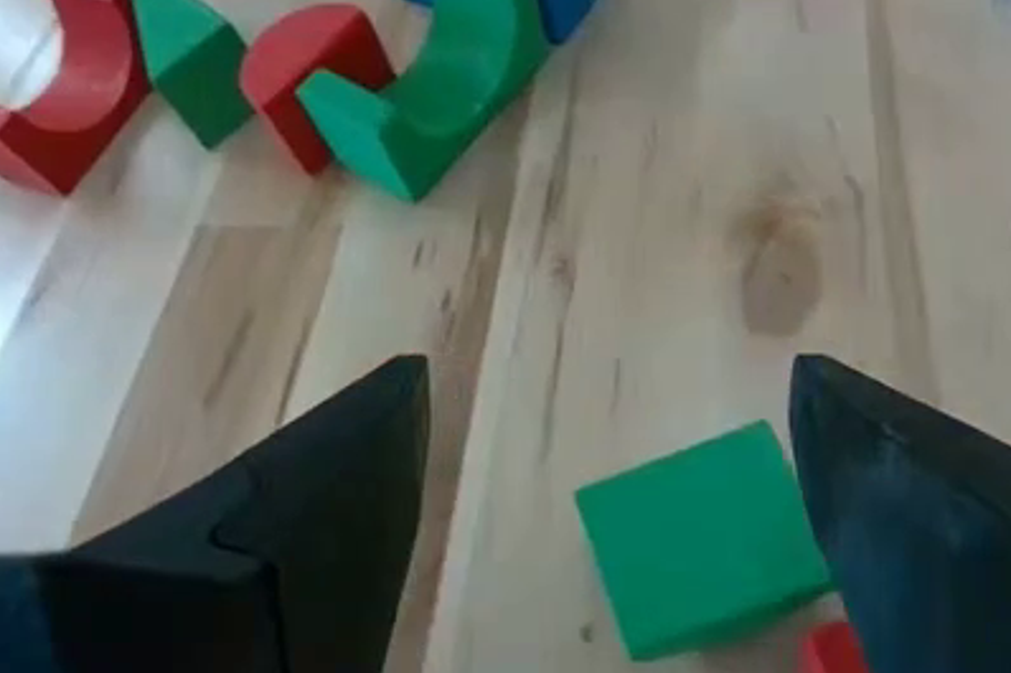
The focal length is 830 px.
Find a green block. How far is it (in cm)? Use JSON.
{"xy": [709, 562], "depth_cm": 13.6}
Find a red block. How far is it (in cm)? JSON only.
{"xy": [39, 143], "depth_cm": 22.5}
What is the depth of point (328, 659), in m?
0.070
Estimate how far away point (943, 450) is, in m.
0.078
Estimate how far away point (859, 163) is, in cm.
19.5
